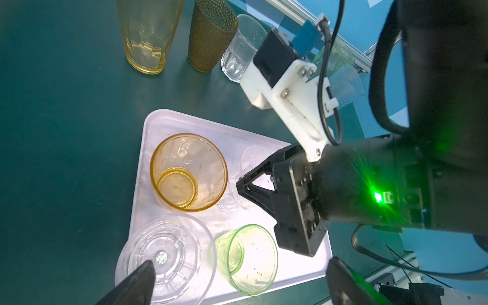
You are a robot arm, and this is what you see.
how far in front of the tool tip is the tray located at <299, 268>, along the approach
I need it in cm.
14.5
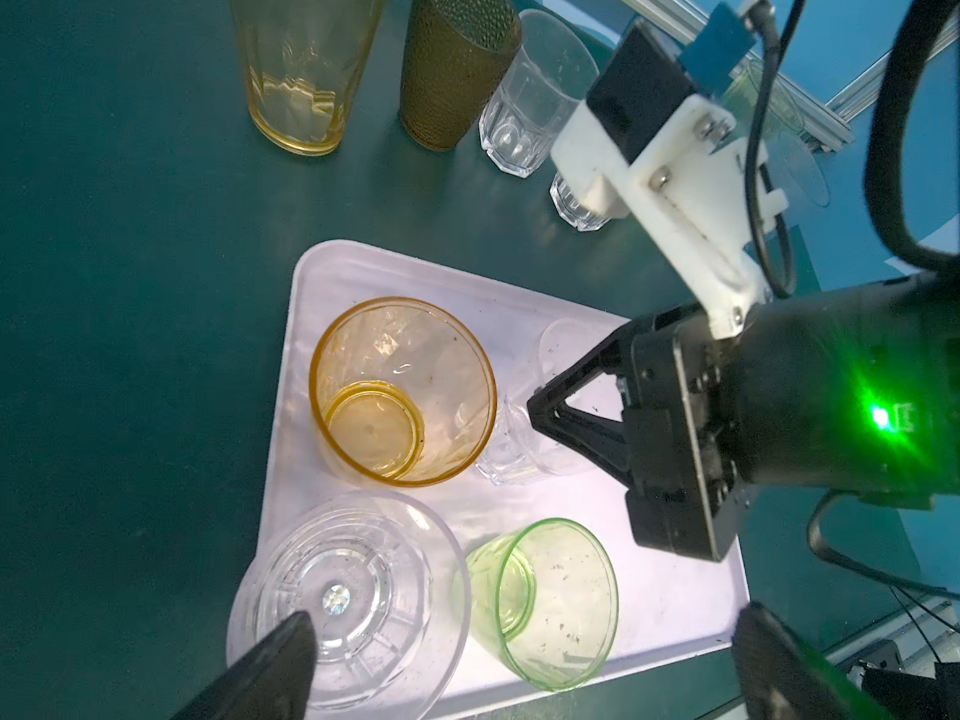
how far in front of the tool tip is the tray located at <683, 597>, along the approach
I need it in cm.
16.7
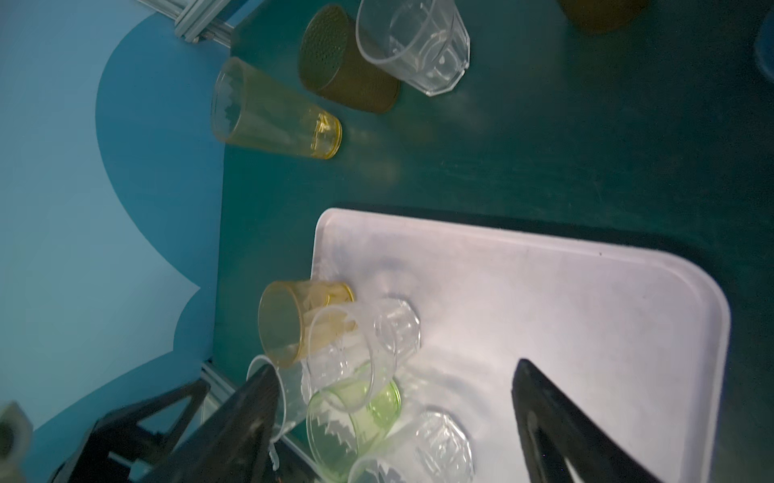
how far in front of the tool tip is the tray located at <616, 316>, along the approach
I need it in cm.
8.1
